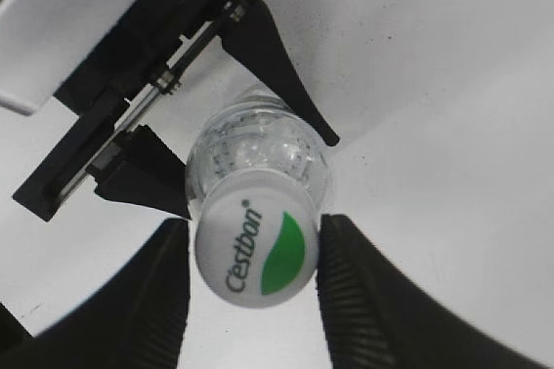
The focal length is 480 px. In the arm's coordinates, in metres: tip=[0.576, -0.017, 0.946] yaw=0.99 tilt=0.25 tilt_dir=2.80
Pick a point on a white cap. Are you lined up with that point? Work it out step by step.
White cap: at (255, 253)
Where the gripper would land: (254, 252)
Offset right in the picture ≈ 0.001 m
Offset up in the picture ≈ 0.004 m
Picture right, in the arm's axes = (cos(yaw), sin(yaw)) = (cos(0.99), sin(0.99)) = (0.549, 0.836)
Picture up, in the arm's axes = (-sin(yaw), cos(yaw)) = (-0.836, 0.549)
Move = offset right × picture right + offset up × picture up = 0.001 × (0.549, 0.836) + 0.004 × (-0.836, 0.549) = (-0.003, 0.003) m
New position = tip + move = (0.576, -0.017) + (-0.003, 0.003) = (0.573, -0.014) m
Length of the move = √((-0.003)² + 0.003²) = 0.004 m
Lined up (within 0.02 m)? 0.004 < 0.02, so yes
